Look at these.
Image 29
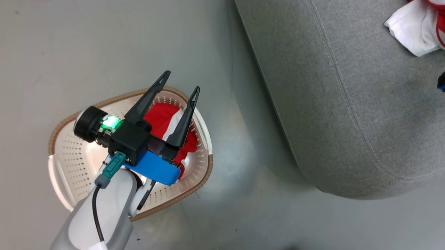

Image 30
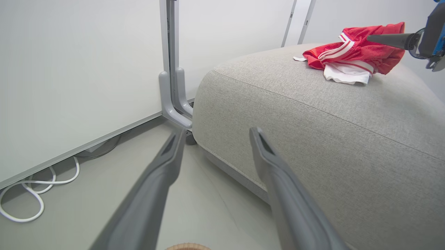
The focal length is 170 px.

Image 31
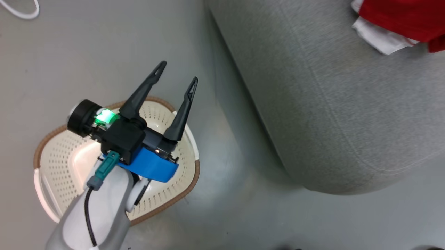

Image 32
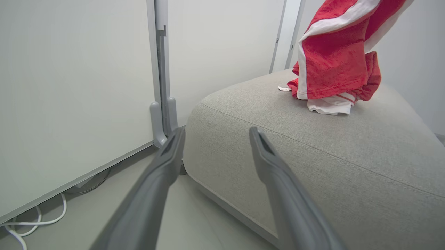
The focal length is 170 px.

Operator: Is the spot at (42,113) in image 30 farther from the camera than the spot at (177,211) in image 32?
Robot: no
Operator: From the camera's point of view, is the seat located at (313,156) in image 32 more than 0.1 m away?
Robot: yes
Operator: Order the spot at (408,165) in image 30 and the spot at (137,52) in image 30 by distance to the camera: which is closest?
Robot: the spot at (408,165) in image 30
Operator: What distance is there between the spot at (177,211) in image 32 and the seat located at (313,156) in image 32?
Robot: 0.429 m
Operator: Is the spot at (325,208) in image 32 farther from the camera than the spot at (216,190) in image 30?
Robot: no
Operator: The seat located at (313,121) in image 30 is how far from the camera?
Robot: 0.284 m
